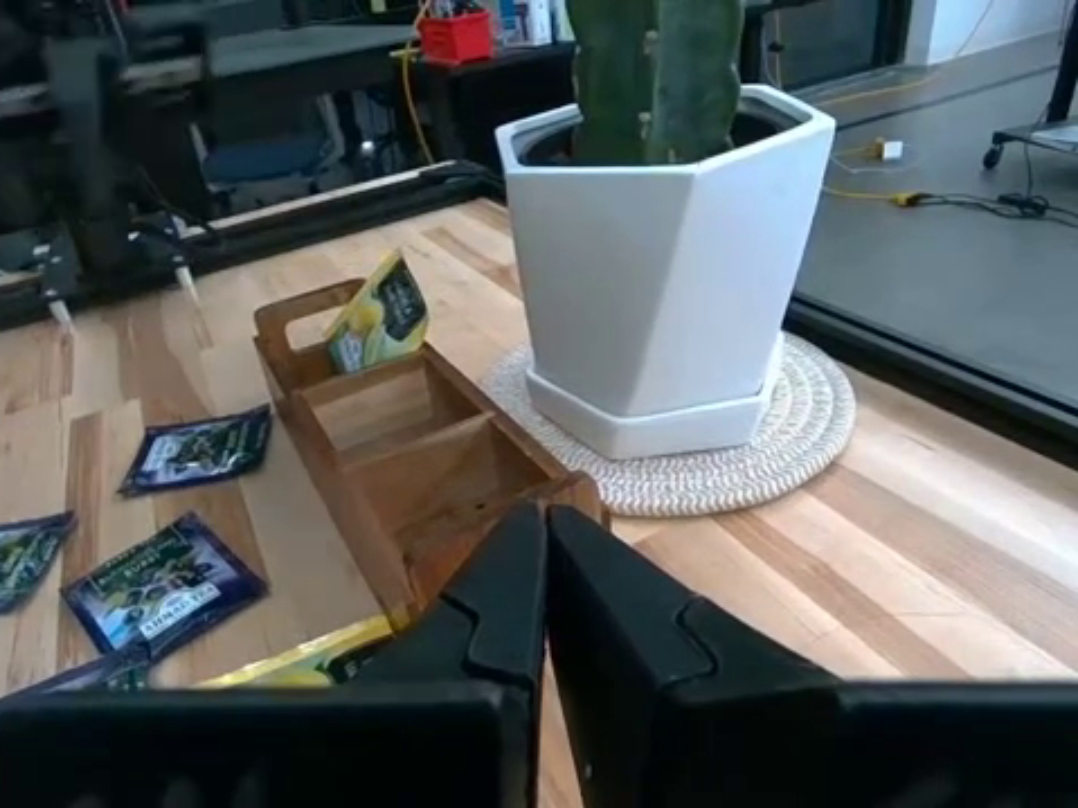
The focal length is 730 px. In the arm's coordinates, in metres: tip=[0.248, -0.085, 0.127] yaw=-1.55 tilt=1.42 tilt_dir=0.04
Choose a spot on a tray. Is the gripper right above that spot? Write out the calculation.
Tray: pixel (406, 446)
Spot straight below the gripper: below the picture
Offset right in the picture ~ -0.058 m
Offset up in the picture ~ 0.168 m
Picture right, in the arm's axes = (cos(yaw), sin(yaw)) = (cos(-1.55), sin(-1.55)) = (0.021, -1.000)
Picture up, in the arm's axes = (-sin(yaw), cos(yaw)) = (1.000, 0.021)
Move = offset right * picture right + offset up * picture up = -0.058 * (0.021, -1.000) + 0.168 * (1.000, 0.021) = (0.167, 0.062) m
New position = tip + move = (0.248, -0.085) + (0.167, 0.062) = (0.415, -0.023) m
Distance to move = sqrt(0.167**2 + 0.062**2) = 0.178 m
Lined up (within 0.02 m)? 0.178 >= 0.02, so no
